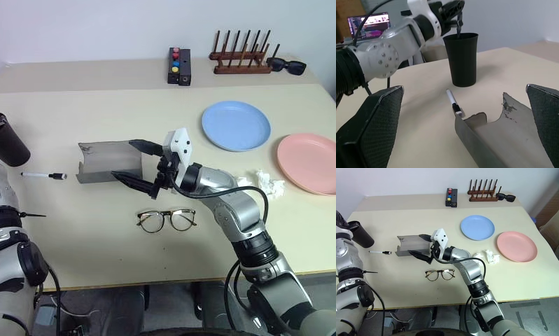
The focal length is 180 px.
Operator: Give me the depth of the spot at pixel x=464, y=167.
A. 135 mm
B. 83 mm
C. 221 mm
D. 51 mm
Robot: C
Operator: Give me the depth of the spot at pixel x=360, y=52.
A. 33 mm
B. 64 mm
C. 126 mm
D. 245 mm
Robot: D
Operator: Give me the depth of the spot at pixel x=371, y=74.
A. 260 mm
B. 512 mm
Robot: A
Operator: Give me the depth of the spot at pixel x=405, y=120.
A. 327 mm
B. 469 mm
Robot: A
